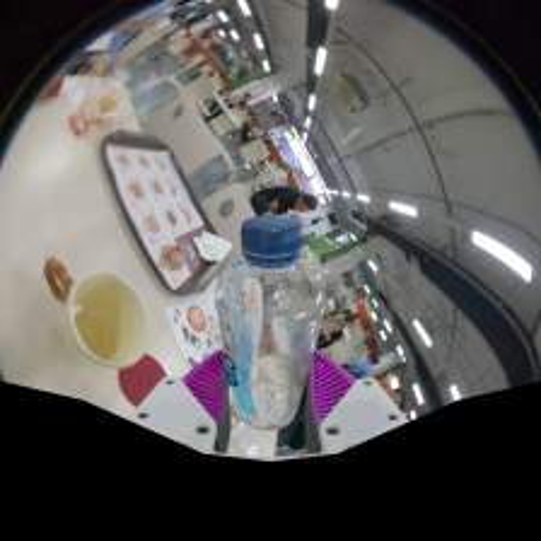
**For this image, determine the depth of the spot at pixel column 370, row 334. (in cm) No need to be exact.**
712 cm

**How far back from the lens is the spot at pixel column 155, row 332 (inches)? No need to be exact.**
12 in

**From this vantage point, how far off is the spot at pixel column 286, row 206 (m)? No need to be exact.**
2.60 m

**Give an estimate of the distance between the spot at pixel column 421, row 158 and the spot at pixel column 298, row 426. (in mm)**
4132 mm

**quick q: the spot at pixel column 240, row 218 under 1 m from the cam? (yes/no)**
yes

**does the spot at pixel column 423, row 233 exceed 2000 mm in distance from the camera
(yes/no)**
yes

